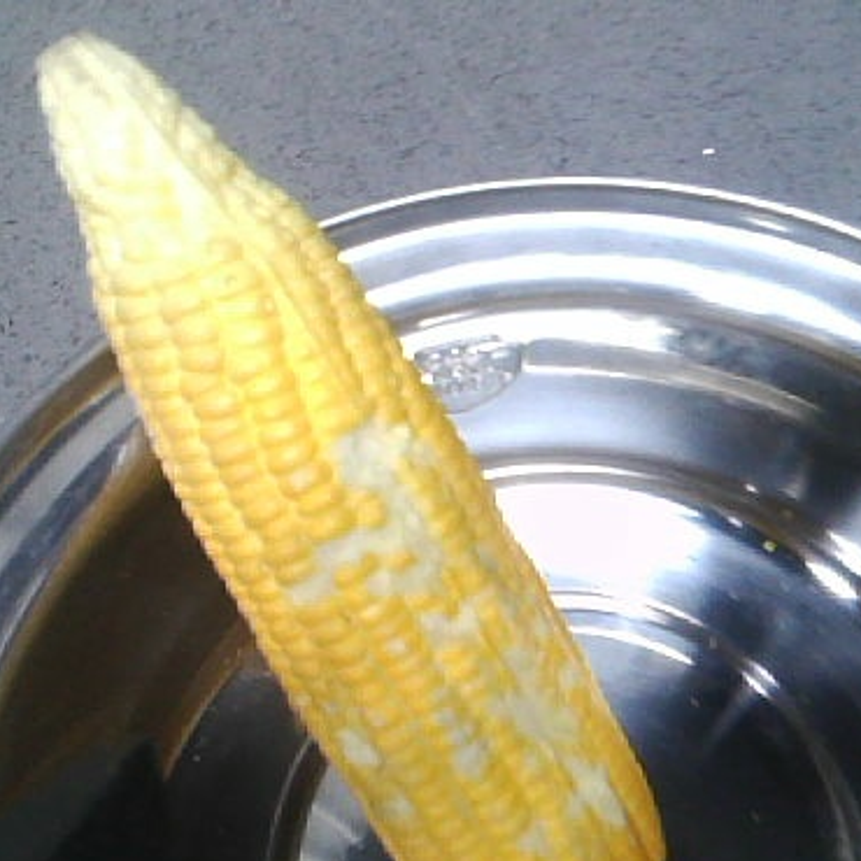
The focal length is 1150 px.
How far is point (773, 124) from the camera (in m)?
0.404
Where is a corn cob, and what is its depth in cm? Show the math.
Pixel: (417, 641)
Edges: (222, 571), (457, 438)
Apparent size = √((457 - 222)² + (571 - 438)²) = 270 px
True size ≈ 4.4 cm
Depth = focal length × true size / apparent size = 1150 × 4.4 / 270 = 18.7 cm
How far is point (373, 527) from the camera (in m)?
0.181
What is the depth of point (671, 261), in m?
0.231
